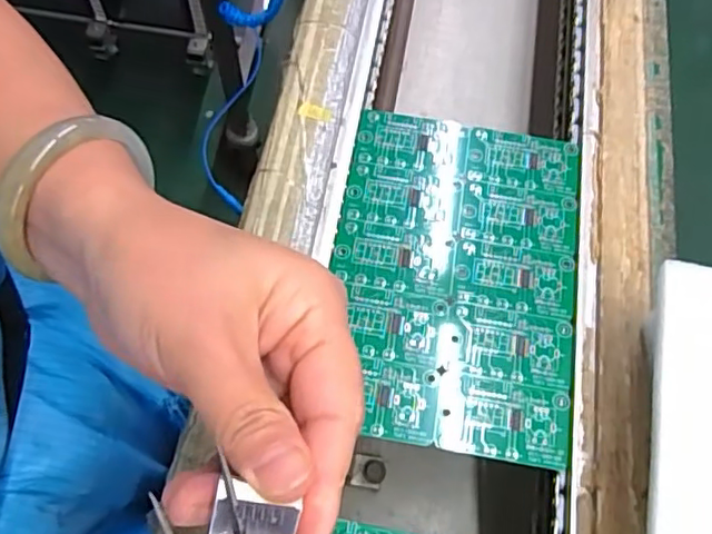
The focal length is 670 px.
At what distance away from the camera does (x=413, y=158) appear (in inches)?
14.67

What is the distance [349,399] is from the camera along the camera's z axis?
0.194 m

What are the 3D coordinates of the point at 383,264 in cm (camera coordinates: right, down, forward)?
(1.4, -0.1, 34.5)

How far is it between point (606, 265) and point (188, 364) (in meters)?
0.234

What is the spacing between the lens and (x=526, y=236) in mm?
355

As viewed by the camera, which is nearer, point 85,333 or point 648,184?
point 648,184

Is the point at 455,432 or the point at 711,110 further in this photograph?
the point at 711,110

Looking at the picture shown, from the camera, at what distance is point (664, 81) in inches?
15.40

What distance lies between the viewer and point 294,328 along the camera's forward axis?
200 millimetres

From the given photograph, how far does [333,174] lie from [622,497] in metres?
0.210

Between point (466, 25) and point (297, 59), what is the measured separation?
0.238 meters

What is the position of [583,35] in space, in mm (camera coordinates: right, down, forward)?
(142, -145, 417)

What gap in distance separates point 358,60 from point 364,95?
0.066ft

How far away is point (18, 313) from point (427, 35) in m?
0.380

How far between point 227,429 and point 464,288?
0.610ft

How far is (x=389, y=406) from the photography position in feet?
1.026

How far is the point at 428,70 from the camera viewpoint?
0.546 m

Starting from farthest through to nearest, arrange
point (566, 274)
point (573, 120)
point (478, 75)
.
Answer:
1. point (478, 75)
2. point (573, 120)
3. point (566, 274)

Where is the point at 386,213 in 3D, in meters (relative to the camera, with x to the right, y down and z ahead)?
(0.016, -0.029, 0.357)

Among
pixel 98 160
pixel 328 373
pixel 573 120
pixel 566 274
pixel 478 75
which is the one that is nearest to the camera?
pixel 328 373

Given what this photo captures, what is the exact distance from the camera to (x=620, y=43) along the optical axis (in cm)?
40.5

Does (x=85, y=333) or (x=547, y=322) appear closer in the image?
(x=547, y=322)

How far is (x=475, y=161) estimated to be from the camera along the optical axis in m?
0.375
